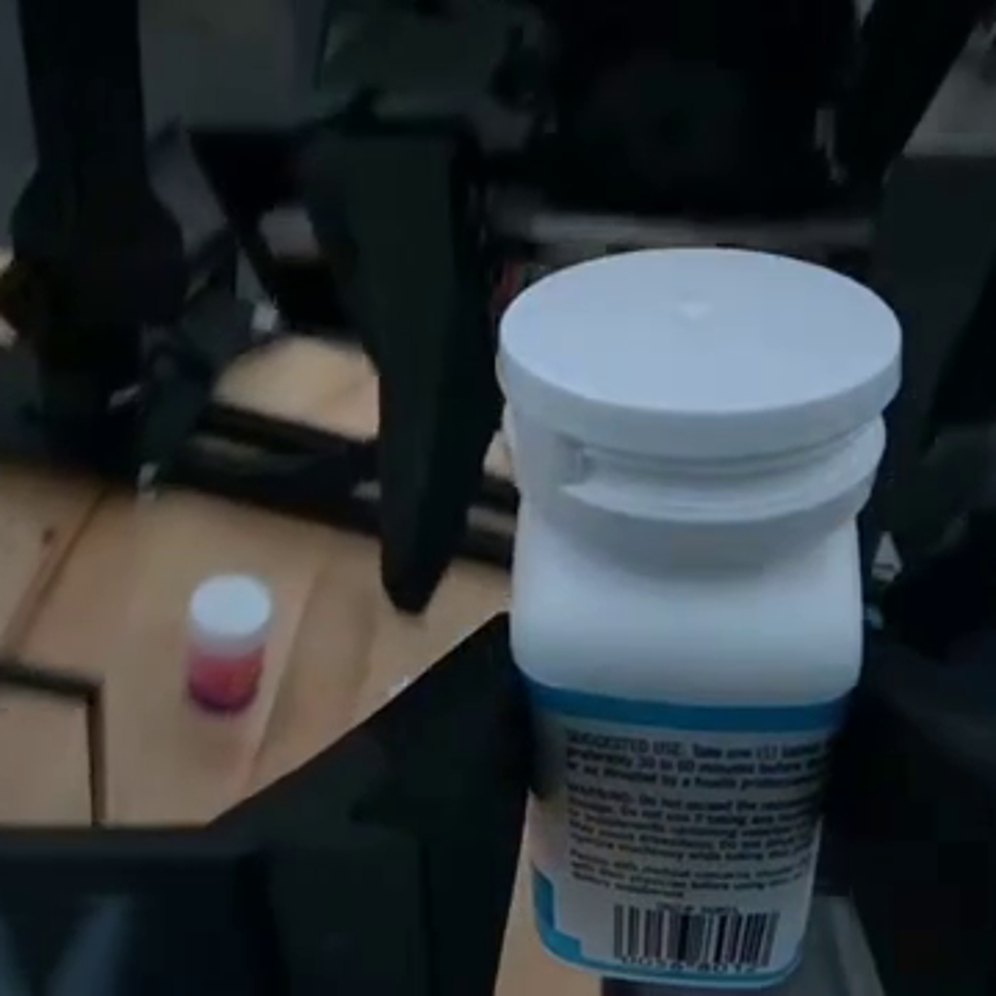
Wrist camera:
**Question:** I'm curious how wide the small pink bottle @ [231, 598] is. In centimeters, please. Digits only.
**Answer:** 3.5

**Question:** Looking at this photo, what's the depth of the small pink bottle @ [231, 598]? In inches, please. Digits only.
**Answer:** 17.5

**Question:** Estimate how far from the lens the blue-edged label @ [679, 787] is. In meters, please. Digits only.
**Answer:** 0.090

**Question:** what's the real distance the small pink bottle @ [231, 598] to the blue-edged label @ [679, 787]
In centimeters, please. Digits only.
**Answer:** 40.0

